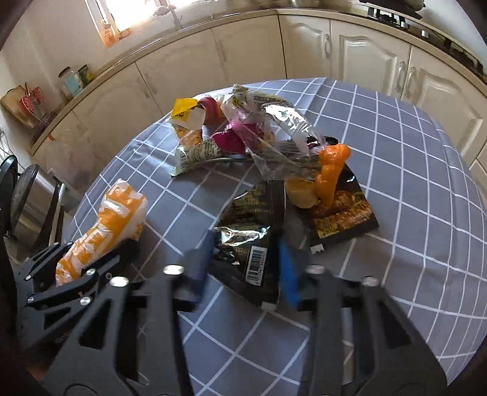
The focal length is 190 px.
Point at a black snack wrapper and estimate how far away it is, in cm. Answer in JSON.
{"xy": [249, 227], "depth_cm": 10.5}
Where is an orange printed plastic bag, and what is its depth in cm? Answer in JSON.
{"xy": [122, 212], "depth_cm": 12.4}
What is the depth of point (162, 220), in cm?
15.8
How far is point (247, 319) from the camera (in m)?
0.101
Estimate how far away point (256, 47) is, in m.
0.900
